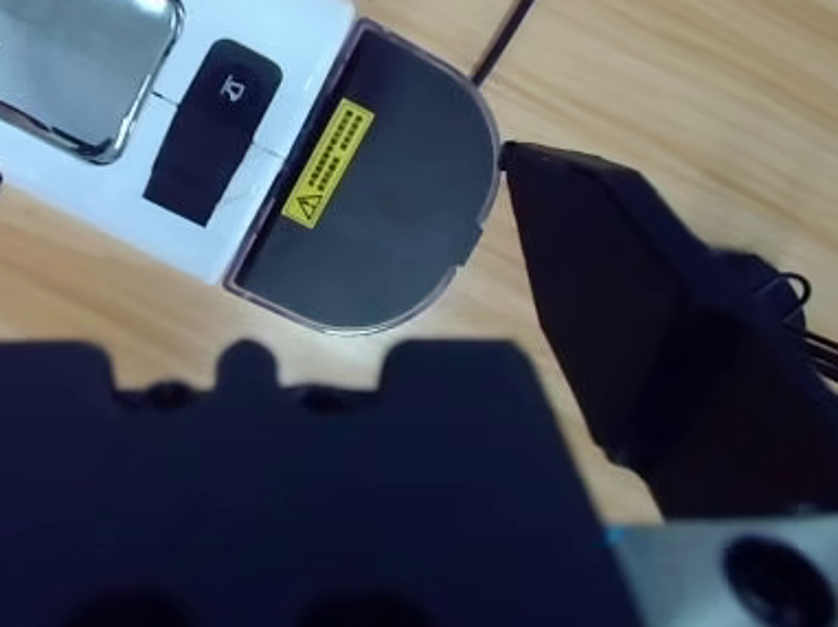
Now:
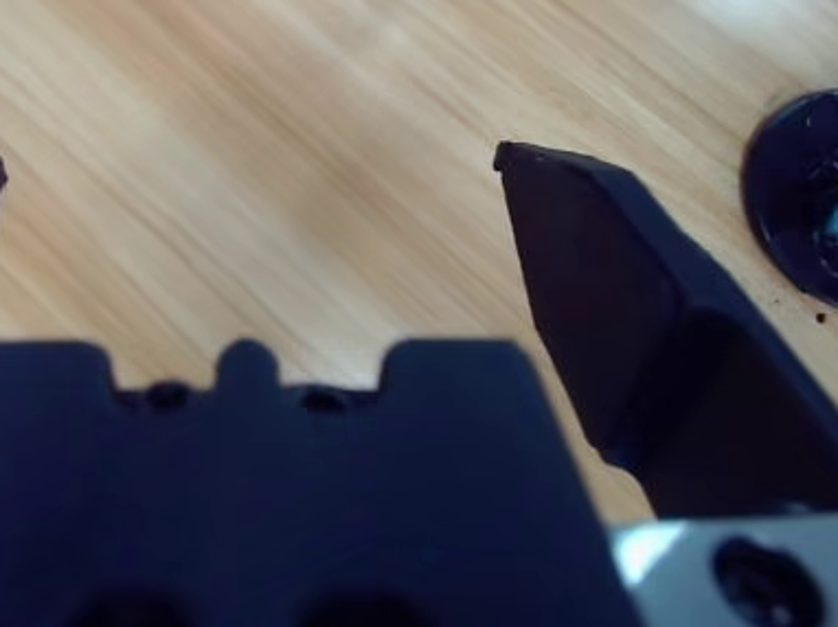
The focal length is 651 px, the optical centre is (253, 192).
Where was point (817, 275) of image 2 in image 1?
hidden
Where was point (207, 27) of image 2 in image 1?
[152, 319]
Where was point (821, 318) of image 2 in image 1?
hidden
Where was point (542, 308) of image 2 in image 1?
on the gripper
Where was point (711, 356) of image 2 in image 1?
on the gripper
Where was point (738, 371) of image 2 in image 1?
on the gripper
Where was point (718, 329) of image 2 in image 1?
on the gripper
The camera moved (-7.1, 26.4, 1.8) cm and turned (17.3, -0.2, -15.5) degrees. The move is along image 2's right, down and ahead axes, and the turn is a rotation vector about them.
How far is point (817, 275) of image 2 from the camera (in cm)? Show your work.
Same point in image 1: hidden, so can't triangulate
Depth by eye ≈ 30.2 cm
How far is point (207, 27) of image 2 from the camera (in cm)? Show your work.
Same point in image 1: (152, 319)
Lens distortion: small
With the camera's turn undone = (152, 319) rotated by (-17.3, 0.2, 15.5) degrees = (82, 503)
Shift in y = 503 - 27 = 476 px
Pixels from centre = 503 - 192 = 311 px
Depth = (focal length * move down - pixels from centre * move ahead) / shift = (651 * 26.4 - 311 * 1.8) / 476 = (17186.4 - 559.8) / 476 = 16626.6 / 476 = 34.9 cm
